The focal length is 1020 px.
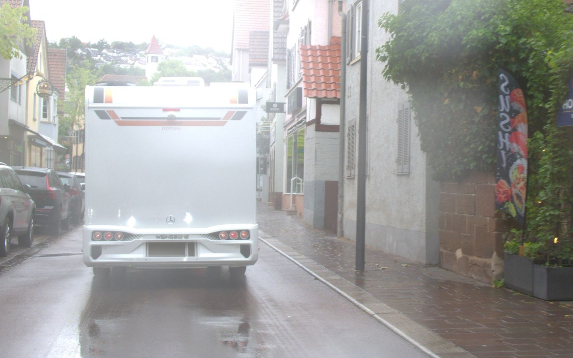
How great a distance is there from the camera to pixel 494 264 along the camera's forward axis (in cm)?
1349

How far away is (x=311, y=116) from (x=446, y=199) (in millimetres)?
17747

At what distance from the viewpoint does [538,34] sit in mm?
12487

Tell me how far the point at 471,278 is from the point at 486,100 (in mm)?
2707

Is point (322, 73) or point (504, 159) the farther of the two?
point (322, 73)

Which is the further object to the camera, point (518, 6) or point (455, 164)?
point (455, 164)

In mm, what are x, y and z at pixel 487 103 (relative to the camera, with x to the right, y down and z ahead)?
(2607, -917, 13156)

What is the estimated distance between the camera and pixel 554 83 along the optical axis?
12335mm

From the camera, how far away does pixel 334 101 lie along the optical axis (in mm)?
28016

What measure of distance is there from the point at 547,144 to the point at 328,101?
1590 cm

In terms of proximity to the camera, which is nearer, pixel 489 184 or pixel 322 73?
pixel 489 184

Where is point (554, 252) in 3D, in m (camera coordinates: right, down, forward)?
(3.14, 0.89, 11.87)

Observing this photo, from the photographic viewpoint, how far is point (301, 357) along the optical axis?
8.64 m

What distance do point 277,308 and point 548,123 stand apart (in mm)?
4090

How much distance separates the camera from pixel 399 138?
60.3 feet

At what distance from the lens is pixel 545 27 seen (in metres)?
12.5

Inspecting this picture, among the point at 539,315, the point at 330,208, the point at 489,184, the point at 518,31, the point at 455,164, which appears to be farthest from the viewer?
the point at 330,208

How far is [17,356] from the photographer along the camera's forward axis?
344 inches

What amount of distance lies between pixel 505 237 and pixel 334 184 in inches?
591

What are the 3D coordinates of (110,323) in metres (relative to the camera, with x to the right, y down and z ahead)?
(-2.16, 1.83, 12.71)

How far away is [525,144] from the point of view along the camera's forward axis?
40.9ft

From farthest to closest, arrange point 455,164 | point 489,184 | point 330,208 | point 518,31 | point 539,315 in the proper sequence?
point 330,208
point 455,164
point 489,184
point 518,31
point 539,315

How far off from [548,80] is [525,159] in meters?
0.98
